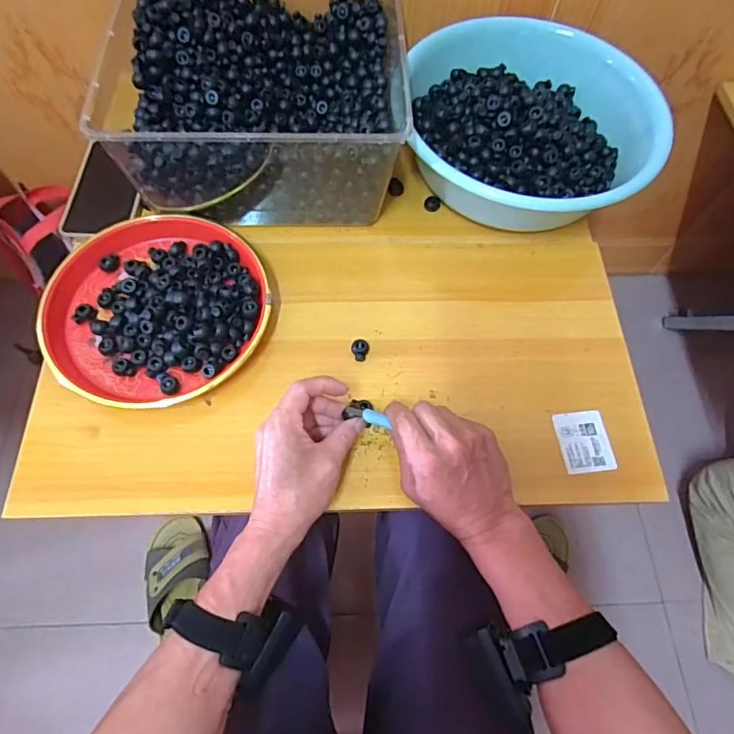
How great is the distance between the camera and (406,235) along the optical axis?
0.573 meters

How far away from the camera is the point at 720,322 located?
92.9cm

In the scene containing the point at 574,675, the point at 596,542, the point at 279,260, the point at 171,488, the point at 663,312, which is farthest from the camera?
the point at 663,312

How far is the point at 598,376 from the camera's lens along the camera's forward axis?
0.519 metres

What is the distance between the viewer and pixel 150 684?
0.332 meters

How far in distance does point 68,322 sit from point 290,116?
0.326m

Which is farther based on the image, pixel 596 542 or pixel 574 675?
pixel 596 542

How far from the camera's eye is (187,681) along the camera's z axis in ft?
1.104

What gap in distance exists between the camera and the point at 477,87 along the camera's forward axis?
22.61 inches

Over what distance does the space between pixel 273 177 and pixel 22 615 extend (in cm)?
80.2

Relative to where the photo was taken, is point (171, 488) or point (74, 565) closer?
point (171, 488)

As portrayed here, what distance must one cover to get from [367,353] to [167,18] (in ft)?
1.323

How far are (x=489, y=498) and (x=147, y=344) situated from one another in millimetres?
348

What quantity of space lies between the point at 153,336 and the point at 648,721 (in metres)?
0.487

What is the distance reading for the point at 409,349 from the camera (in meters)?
0.523

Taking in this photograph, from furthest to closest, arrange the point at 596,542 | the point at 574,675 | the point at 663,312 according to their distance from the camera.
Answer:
the point at 663,312 → the point at 596,542 → the point at 574,675

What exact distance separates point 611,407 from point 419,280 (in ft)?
0.767

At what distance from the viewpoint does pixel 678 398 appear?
3.429 feet

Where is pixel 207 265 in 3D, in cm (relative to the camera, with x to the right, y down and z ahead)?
(-16.7, -10.6, 53.2)

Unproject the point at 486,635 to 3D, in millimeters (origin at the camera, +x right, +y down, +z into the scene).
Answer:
(94, 212, 408)

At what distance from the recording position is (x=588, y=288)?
0.552 m

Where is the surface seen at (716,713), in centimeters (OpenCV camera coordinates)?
(53.4, 52.9, 79.8)

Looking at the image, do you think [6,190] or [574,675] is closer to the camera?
[574,675]
